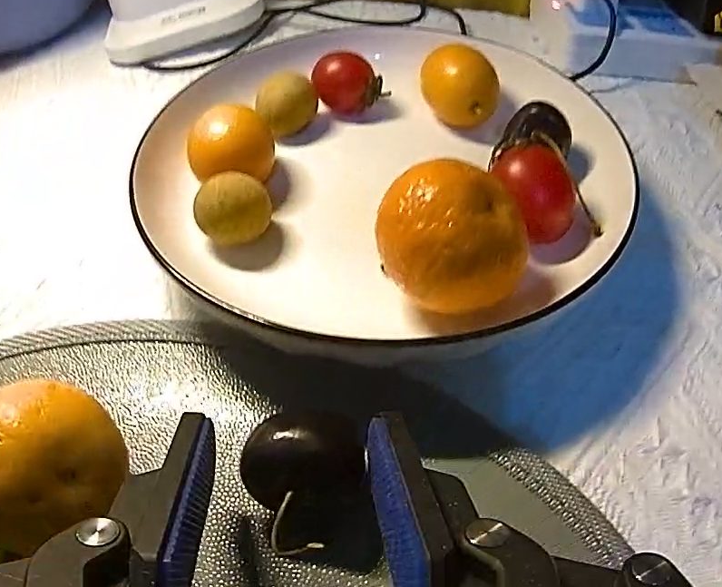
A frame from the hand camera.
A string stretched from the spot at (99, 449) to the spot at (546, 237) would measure 0.144 m.
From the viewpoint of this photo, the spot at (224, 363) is 0.162 m away.
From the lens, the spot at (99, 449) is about 0.111 m away.
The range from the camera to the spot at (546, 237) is 0.175 m.
